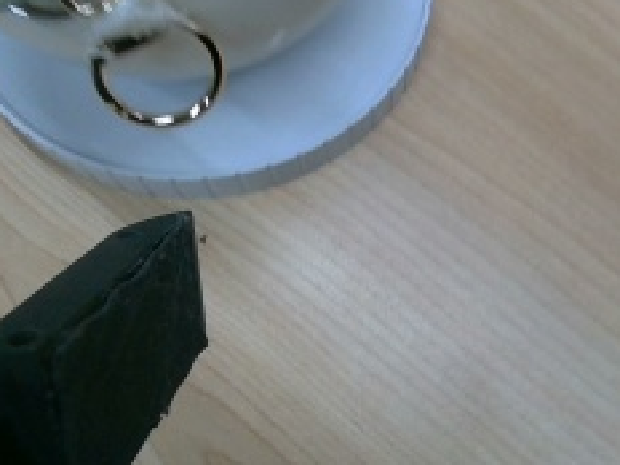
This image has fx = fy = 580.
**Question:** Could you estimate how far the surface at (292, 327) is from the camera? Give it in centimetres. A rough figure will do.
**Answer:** 19 centimetres

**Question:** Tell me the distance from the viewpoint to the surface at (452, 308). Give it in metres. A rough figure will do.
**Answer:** 0.19 metres

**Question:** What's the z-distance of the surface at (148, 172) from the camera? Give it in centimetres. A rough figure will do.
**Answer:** 19 centimetres

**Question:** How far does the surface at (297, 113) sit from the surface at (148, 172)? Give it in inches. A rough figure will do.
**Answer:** 2 inches

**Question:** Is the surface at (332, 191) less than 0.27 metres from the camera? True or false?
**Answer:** True

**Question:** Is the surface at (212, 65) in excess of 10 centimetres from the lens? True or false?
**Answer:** True

